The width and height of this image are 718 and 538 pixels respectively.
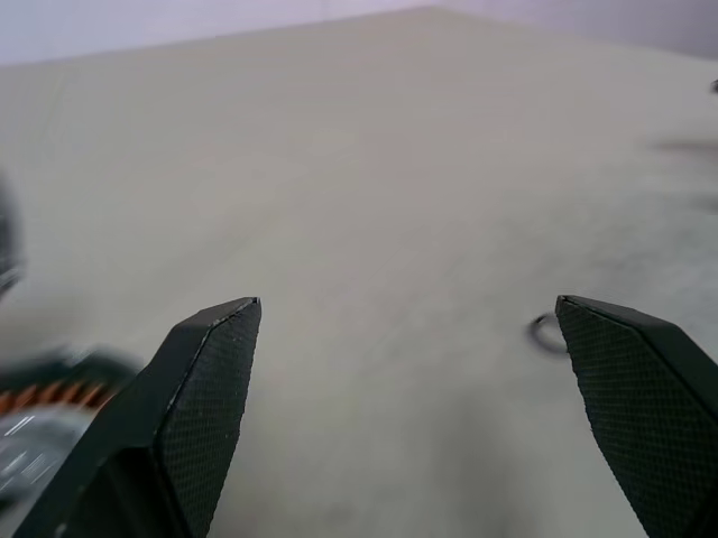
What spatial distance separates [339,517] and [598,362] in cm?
7.1

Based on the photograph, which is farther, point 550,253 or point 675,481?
point 550,253

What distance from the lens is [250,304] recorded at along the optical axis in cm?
9.4

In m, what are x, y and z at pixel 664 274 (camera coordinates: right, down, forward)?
(0.134, 0.001, 0.194)

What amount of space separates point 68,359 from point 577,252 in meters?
0.206

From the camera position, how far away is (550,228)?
22.1cm

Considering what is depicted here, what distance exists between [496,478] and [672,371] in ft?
0.208

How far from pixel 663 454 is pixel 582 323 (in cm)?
3.1

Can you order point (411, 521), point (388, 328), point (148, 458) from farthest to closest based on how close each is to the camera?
point (388, 328)
point (411, 521)
point (148, 458)

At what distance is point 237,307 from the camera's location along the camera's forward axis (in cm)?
8.9

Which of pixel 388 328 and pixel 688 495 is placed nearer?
pixel 688 495

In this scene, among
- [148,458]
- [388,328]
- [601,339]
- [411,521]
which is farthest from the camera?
[388,328]

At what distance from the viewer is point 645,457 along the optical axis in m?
0.071

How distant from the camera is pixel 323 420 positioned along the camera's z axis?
0.435ft

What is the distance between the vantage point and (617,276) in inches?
7.59

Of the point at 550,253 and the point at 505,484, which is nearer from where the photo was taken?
the point at 505,484

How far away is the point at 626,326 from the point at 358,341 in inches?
3.91

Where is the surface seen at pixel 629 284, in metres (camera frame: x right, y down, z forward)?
(0.116, 0.006, 0.189)

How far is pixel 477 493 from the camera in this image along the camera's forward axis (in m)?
0.113

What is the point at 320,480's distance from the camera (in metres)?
0.117

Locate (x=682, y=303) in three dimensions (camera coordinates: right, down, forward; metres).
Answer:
(0.132, 0.013, 0.179)

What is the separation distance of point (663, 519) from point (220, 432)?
0.234 ft

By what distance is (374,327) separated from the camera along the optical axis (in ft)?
0.555
